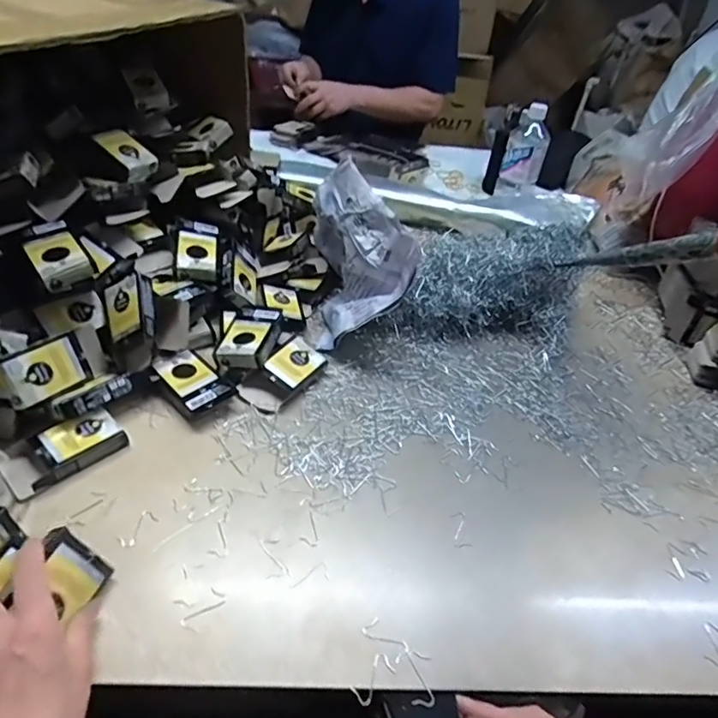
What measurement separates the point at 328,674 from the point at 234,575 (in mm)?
106

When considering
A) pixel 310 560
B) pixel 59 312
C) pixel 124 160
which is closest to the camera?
pixel 310 560

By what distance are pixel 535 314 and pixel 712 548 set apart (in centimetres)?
33.1

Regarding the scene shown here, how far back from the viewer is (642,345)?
2.348ft

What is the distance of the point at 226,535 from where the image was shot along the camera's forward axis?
1.446ft

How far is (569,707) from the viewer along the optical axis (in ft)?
1.25

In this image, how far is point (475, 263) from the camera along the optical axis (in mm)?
655

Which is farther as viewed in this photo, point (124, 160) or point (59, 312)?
point (124, 160)

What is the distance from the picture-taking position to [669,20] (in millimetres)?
2074

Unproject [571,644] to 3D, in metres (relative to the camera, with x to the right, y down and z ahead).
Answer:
(0.171, 0.229, 0.408)

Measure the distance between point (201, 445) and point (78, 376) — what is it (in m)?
0.14

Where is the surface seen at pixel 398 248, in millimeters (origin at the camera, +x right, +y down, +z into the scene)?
(47, -130, 600)

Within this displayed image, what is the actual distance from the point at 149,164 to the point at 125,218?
0.08m

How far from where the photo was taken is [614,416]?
1.973 ft

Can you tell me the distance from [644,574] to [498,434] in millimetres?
181

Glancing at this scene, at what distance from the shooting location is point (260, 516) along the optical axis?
0.46 metres

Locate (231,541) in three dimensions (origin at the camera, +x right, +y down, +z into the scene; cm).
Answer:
(-10.9, 15.7, 43.7)

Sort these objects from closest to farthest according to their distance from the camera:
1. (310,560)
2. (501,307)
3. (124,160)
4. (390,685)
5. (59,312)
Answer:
(390,685) → (310,560) → (59,312) → (124,160) → (501,307)

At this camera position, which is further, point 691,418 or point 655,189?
point 655,189

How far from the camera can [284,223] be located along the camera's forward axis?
785 mm

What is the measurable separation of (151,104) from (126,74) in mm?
45

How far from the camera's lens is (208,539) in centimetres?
43.7
